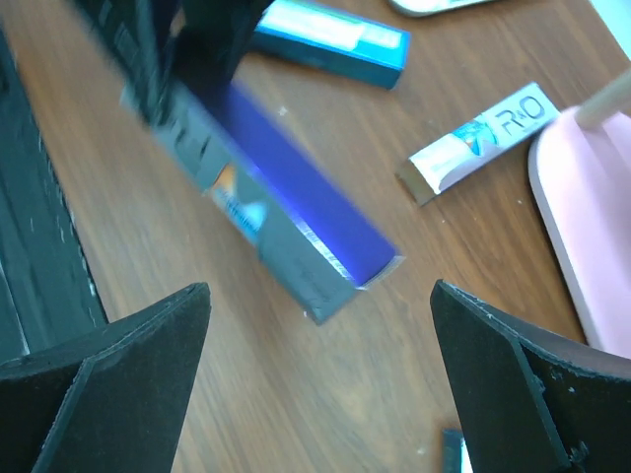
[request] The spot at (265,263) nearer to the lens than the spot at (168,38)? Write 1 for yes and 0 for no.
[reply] 0
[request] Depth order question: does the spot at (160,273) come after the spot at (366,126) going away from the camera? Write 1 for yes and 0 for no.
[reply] 0
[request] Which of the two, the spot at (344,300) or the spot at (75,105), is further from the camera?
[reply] The spot at (75,105).
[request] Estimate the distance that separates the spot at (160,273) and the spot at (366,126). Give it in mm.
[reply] Around 260 mm.
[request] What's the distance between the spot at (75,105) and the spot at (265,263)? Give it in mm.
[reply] Around 302 mm.
